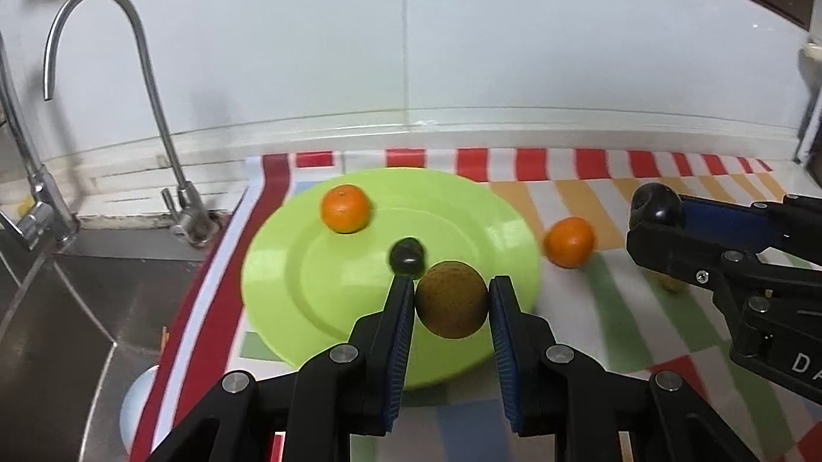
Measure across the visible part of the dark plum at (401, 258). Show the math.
True span ≈ 2.5 cm
Edges: (388, 258), (425, 258)
Span in the image = 425 - 388 = 37 px
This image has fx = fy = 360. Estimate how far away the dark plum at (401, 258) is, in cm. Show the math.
Distance = focal length * true span / span in the image = 360 * 2.5 / 37 = 24.3 cm
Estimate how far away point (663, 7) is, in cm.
31.8
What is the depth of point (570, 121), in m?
0.389
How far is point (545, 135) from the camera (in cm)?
38.2
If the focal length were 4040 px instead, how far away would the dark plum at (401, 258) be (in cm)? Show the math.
Distance = focal length * true span / span in the image = 4040 * 2.5 / 37 = 273.0 cm
